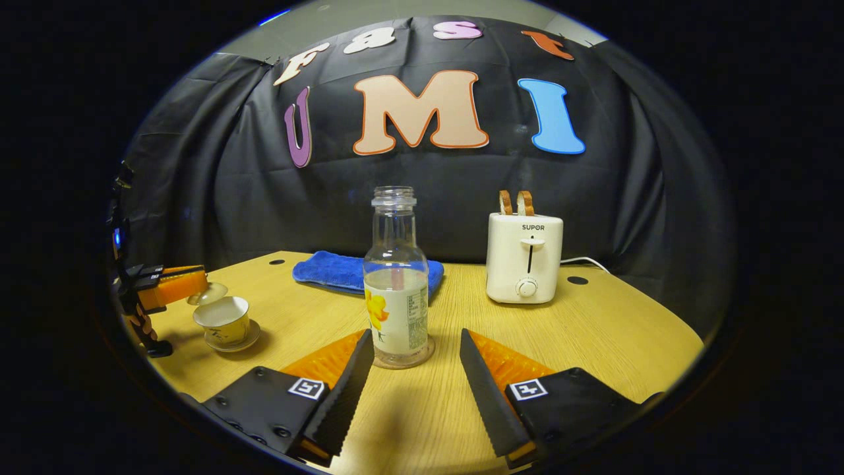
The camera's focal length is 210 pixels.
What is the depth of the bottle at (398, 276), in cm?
17.7
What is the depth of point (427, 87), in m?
0.444
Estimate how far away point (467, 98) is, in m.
0.433
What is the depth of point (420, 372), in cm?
17.9
